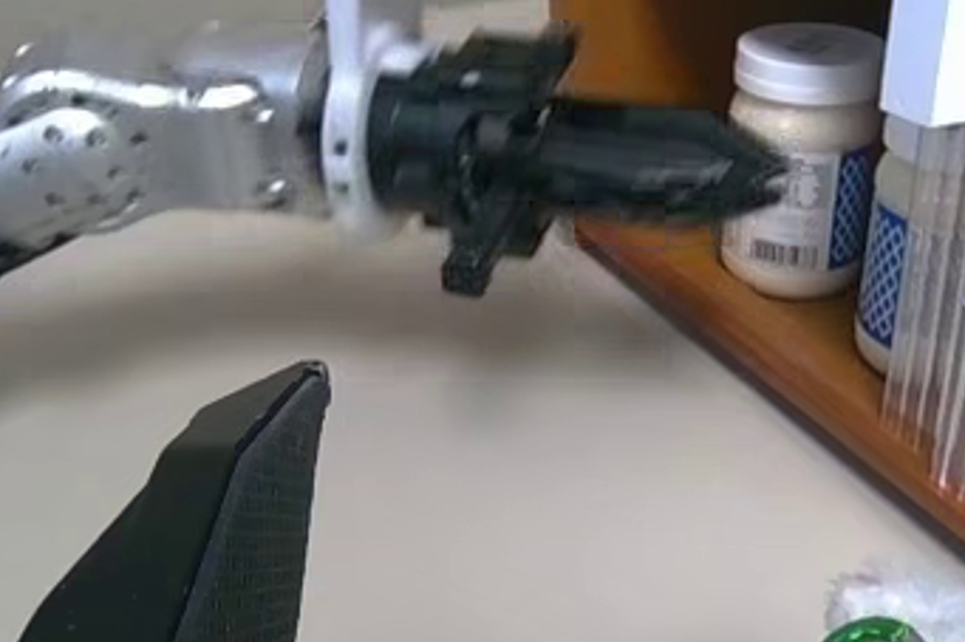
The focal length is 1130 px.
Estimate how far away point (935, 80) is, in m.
0.27
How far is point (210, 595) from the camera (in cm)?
7.6
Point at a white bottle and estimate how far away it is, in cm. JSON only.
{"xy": [810, 80], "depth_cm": 35.5}
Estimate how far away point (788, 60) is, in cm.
35.8
